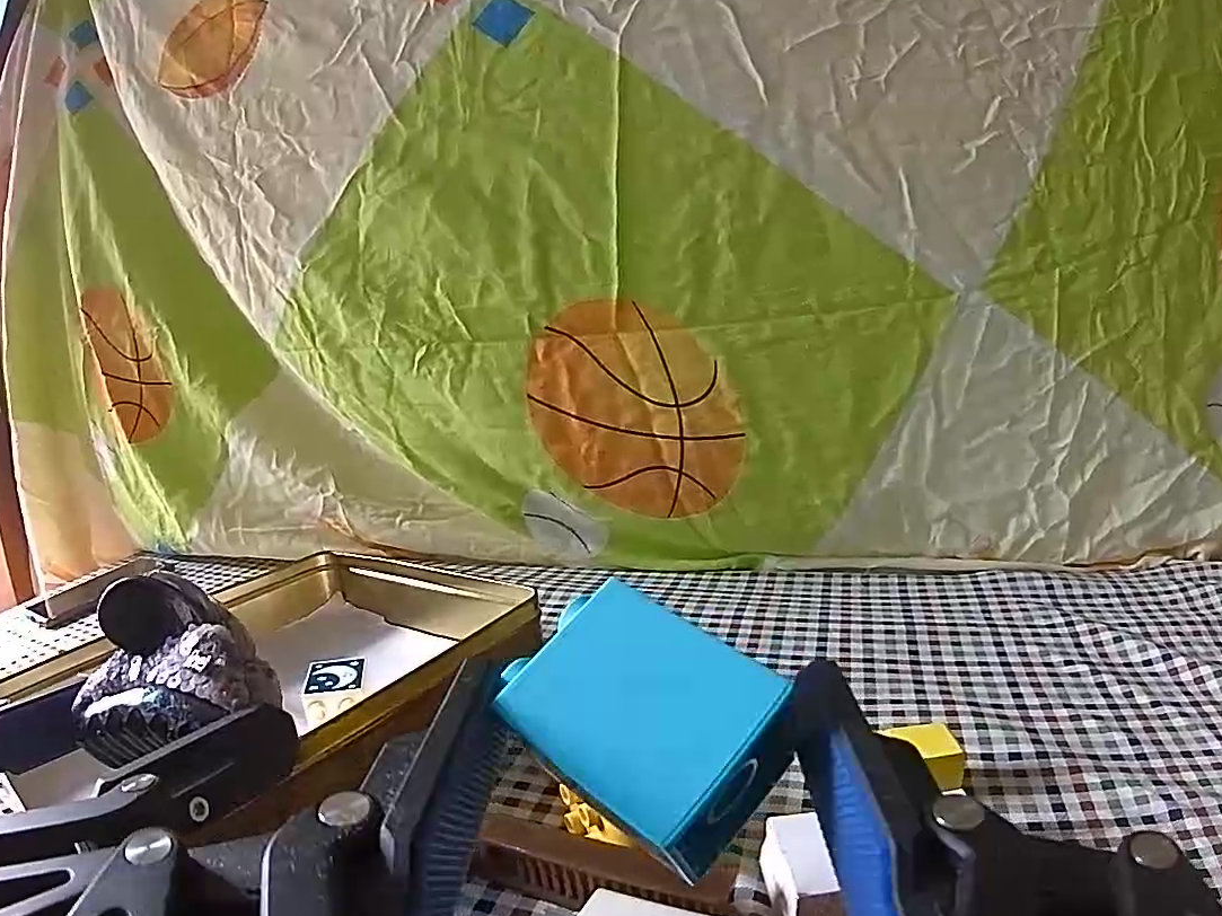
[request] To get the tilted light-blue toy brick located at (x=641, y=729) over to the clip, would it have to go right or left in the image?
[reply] left
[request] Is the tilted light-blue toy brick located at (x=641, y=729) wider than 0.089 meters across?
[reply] No.
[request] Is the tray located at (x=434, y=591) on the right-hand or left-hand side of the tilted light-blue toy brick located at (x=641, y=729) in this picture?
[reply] left
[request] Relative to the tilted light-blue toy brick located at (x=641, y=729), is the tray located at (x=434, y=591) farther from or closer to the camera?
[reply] farther
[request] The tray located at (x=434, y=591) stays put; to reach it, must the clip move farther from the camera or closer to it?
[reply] farther
